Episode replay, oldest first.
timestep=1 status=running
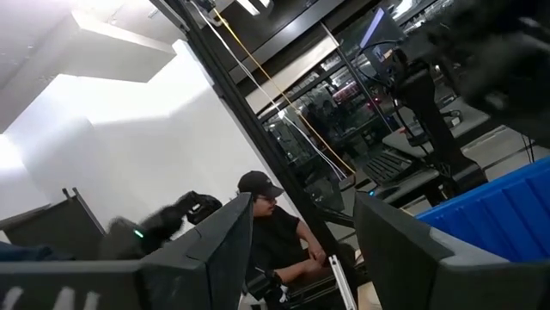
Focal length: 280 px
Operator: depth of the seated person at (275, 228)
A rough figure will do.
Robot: About 5 ft.
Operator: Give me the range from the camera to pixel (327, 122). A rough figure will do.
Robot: Roughly 12 ft.
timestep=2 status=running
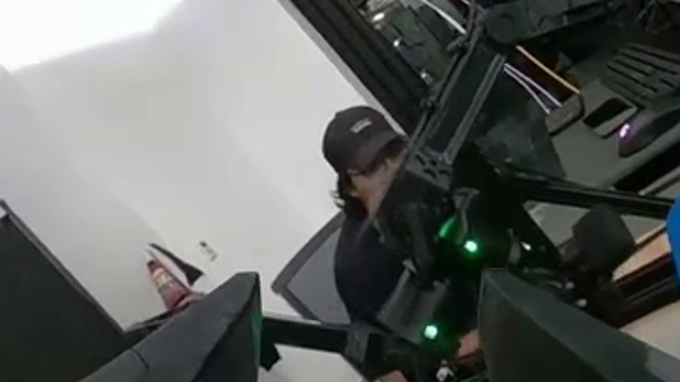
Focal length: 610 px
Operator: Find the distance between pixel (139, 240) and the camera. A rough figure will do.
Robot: 9 ft.
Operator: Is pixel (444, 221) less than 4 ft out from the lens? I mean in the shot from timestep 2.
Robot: Yes.
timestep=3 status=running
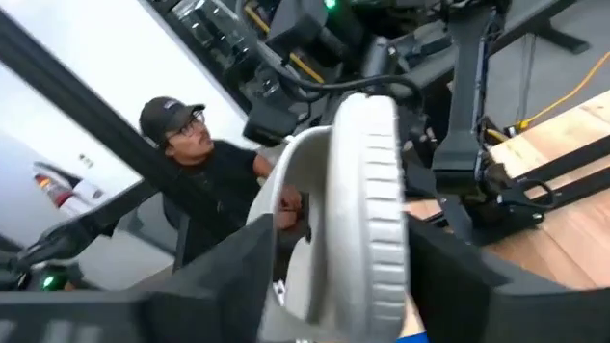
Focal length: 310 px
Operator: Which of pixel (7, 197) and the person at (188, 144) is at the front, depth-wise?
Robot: Pretty sure it's the person at (188, 144).
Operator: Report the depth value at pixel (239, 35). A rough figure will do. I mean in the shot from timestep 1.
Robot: Maybe 11 ft.
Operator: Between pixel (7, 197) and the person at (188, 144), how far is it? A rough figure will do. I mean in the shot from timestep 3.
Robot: I'd say 6 ft.
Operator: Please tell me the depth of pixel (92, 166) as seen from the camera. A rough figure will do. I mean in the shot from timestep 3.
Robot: 8 ft or so.
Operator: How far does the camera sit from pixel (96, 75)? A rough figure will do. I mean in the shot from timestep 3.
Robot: The camera is 8 ft from pixel (96, 75).
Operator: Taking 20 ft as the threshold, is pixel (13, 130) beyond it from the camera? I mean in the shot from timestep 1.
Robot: No.
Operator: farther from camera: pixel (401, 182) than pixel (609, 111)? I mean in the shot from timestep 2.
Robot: No.
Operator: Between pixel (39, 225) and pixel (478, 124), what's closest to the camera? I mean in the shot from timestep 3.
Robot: Closer: pixel (478, 124)
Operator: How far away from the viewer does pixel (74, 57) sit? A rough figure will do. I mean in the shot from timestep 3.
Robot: It's 8 ft away.
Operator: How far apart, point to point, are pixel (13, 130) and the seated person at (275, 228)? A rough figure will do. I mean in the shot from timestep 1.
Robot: About 10 ft apart.
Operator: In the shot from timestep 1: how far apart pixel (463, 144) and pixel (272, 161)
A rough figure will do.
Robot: About 2 ft, straight-line.
